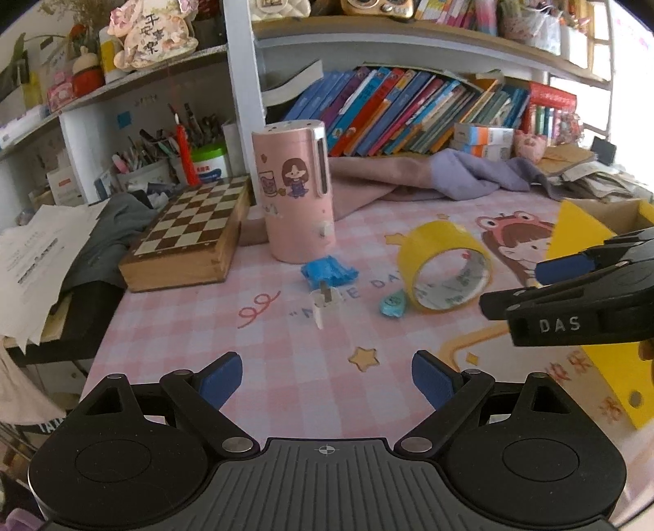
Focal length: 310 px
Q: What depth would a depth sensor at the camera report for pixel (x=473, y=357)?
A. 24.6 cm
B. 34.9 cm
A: A
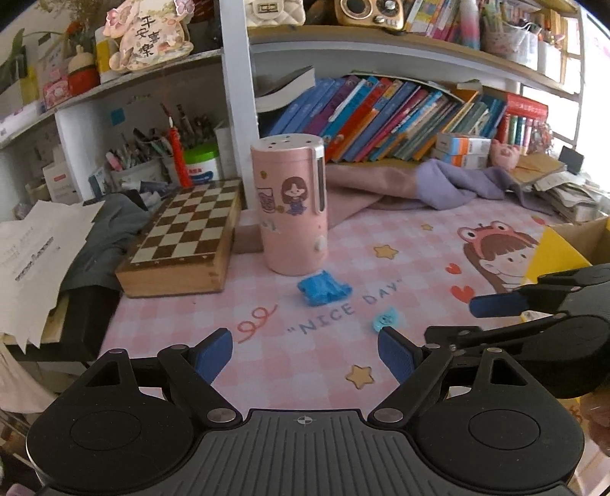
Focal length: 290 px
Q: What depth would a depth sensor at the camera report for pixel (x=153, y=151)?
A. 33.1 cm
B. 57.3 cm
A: B
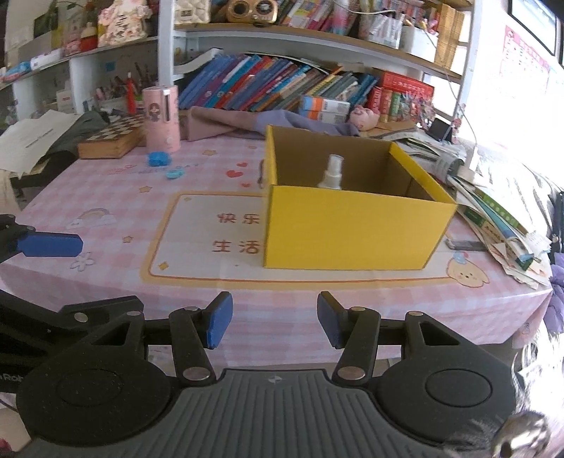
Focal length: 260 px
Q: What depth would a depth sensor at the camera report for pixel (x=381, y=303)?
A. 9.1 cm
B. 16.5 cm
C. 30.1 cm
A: C
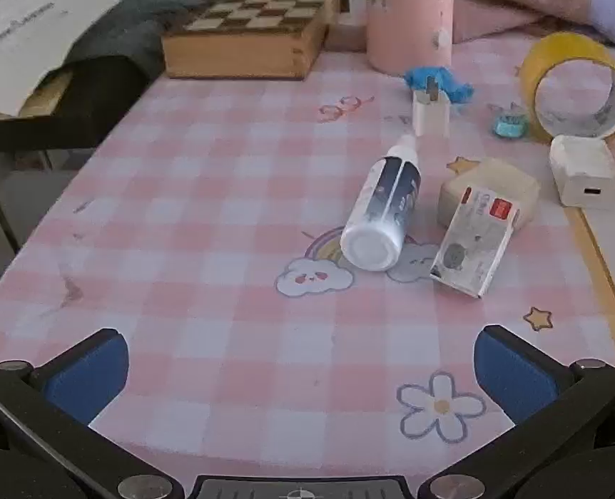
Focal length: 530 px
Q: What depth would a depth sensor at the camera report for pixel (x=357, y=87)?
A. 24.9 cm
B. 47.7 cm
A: B
